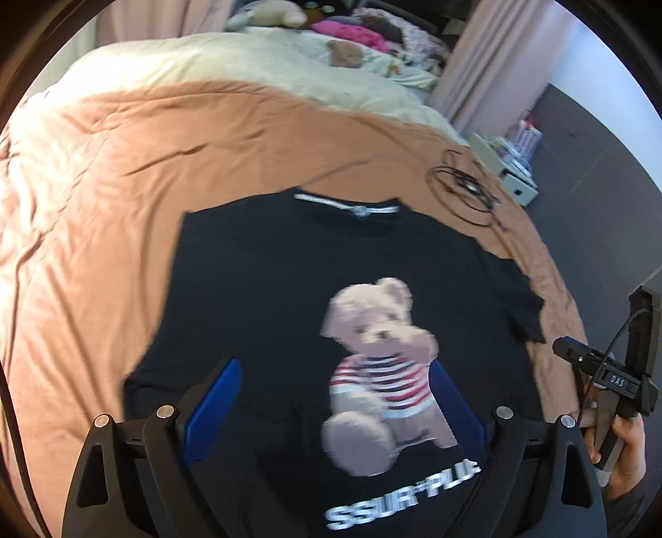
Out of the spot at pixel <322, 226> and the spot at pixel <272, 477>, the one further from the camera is the spot at pixel <322, 226>.
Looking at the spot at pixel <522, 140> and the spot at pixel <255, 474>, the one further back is the spot at pixel <522, 140>.
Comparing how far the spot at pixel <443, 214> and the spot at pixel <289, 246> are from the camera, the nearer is the spot at pixel <289, 246>.
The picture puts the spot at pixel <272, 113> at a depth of 46 cm.
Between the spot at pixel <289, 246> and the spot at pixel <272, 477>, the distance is 26 cm.
